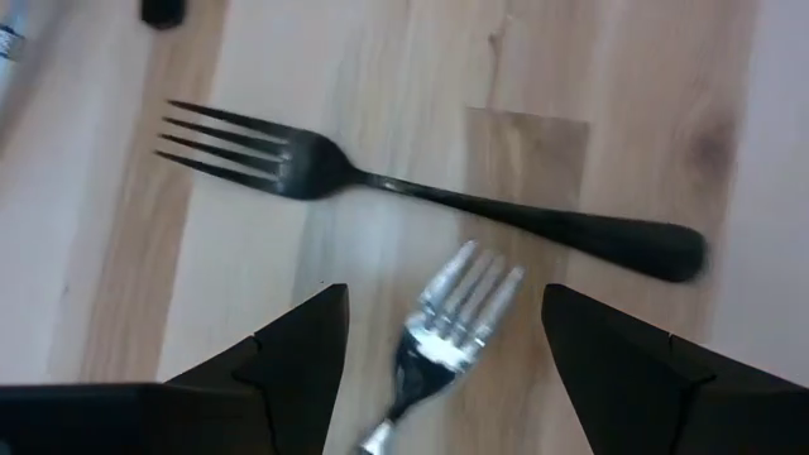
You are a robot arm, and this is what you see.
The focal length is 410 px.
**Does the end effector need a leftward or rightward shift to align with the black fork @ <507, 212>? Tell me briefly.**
Right, that's it.

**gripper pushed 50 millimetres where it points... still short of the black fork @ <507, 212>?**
no

